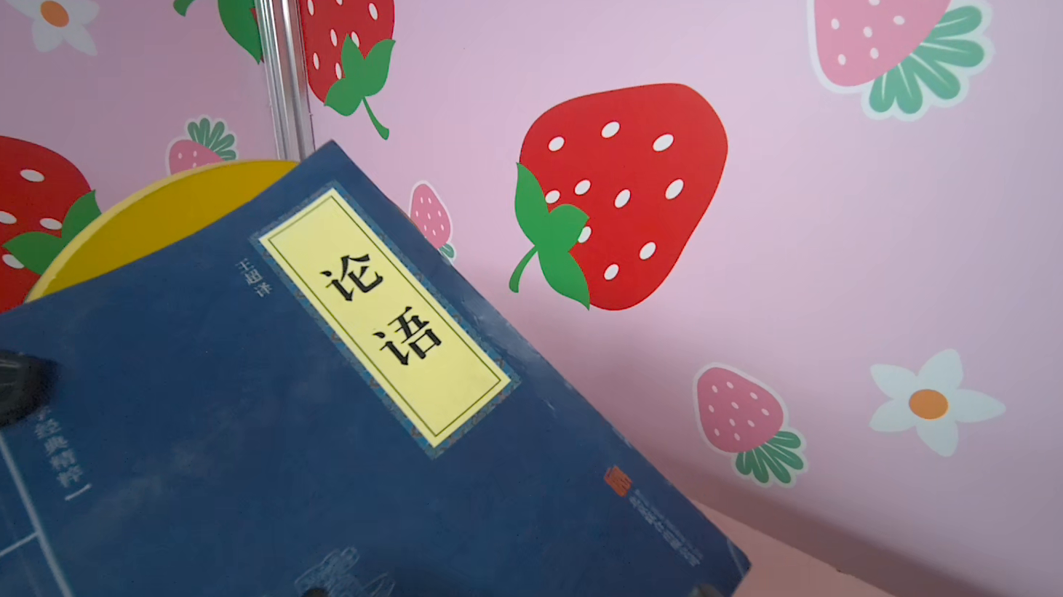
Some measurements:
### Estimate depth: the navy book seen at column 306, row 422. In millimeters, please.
Looks like 135 mm.

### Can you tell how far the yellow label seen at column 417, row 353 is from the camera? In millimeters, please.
150 mm, roughly.

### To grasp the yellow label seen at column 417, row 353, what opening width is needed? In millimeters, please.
It measures about 30 mm.

